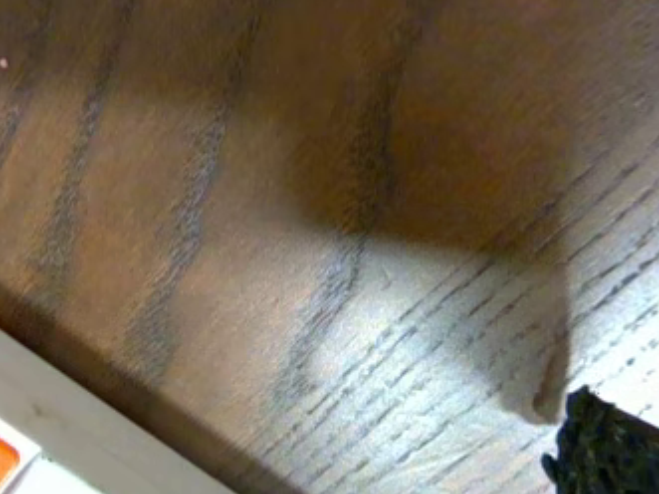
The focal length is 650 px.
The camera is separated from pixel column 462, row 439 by 4 inches.
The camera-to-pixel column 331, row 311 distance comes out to 4 inches.
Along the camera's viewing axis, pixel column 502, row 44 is 3 inches out.
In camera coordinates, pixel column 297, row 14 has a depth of 3 inches.
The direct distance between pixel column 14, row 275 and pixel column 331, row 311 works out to 2 inches.
